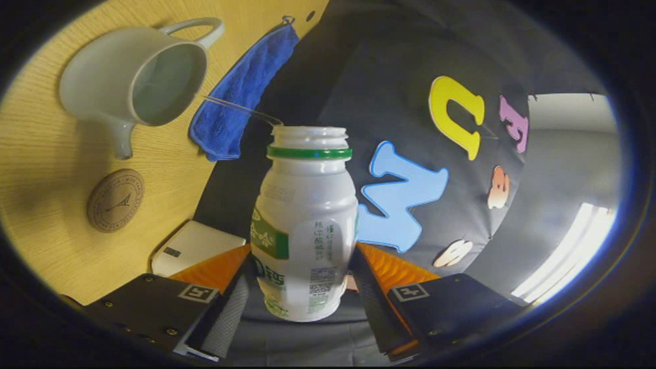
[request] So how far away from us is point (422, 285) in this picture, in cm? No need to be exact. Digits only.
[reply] 8
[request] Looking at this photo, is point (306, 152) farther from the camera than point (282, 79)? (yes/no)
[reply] no
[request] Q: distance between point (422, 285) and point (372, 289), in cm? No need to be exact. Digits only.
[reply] 3
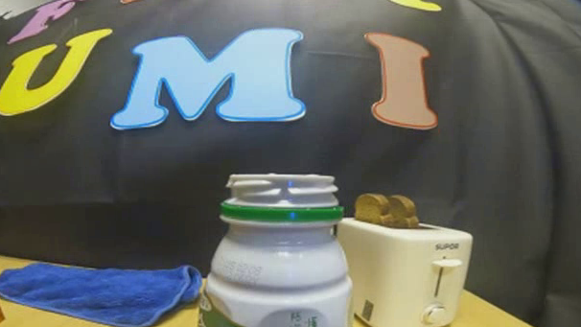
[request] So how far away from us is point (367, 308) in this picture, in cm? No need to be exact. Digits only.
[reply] 31
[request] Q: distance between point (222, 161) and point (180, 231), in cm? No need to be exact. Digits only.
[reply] 16
